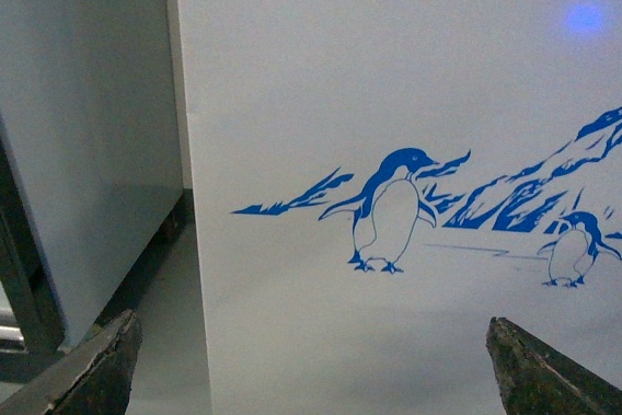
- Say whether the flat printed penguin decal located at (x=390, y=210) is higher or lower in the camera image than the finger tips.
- Higher.
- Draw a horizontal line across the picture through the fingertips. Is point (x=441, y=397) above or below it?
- Below.
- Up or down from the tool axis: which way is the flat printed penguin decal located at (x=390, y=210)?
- Down.
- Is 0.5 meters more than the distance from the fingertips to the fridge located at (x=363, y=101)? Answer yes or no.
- Yes.
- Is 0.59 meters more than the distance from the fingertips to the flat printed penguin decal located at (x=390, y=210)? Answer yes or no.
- Yes.
